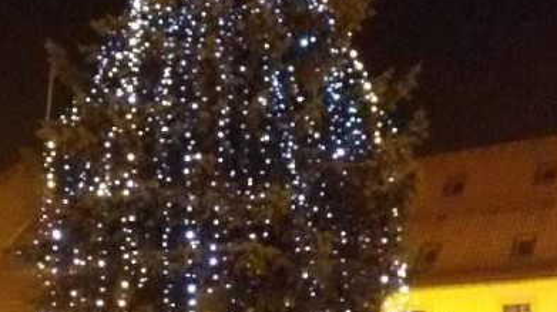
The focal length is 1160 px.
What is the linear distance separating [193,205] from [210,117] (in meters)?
1.44

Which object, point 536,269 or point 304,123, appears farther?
point 536,269

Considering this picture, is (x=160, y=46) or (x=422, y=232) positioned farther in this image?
(x=422, y=232)

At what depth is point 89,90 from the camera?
62.8ft

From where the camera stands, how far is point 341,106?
19.1 metres

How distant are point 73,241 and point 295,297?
3637 mm

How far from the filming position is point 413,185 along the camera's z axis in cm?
1903

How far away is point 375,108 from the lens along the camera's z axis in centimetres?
1933

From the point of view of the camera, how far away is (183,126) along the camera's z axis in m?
17.7

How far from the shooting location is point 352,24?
19.9m

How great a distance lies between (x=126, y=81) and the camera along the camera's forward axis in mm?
18470

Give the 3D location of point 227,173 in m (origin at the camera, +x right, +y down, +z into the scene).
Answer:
(-0.80, 0.26, 17.99)

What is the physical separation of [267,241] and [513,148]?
1044 inches

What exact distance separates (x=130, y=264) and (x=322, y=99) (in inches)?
160

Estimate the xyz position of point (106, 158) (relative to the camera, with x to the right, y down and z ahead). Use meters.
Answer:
(-2.70, 0.04, 18.02)

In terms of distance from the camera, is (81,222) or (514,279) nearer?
(81,222)

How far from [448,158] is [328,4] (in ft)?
81.1

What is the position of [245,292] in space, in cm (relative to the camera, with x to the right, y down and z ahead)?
(-48, 202, 1709)

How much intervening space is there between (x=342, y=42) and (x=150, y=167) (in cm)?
402

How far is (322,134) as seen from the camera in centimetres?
1851

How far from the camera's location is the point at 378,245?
18.5 meters
